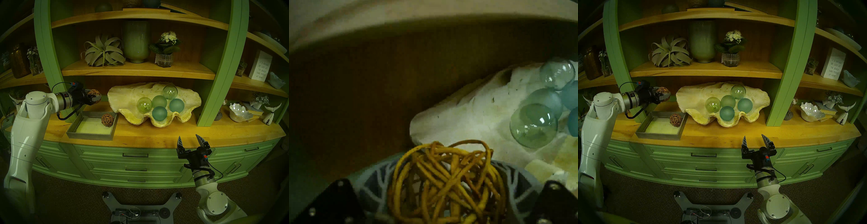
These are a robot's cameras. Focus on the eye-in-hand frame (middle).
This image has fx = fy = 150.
> How far away does the shelf at pixel <400, 8> sit from the point where this was shot? Measure in centimetres.
8.0 centimetres
> How far is pixel <513, 52> away from the shelf at pixel <400, 8>? Measure in centimetres.
54.7 centimetres
> For this image, determine the depth of pixel <389, 159>. Measure in centimetres.
41.0 centimetres
> which one closer to camera, pixel <454, 153> or pixel <513, 52>?
pixel <454, 153>
> Say the depth of pixel <512, 177>. Measure in centimetres.
8.2 centimetres
> Can you tell me which is farther away, pixel <373, 203> or pixel <433, 9>?
pixel <433, 9>
> Is pixel <364, 23> more distant from the camera than 4.2 centimetres?
yes
> how far between pixel <512, 177> and pixel <454, 153>
Measure in centimetres.
3.8 centimetres
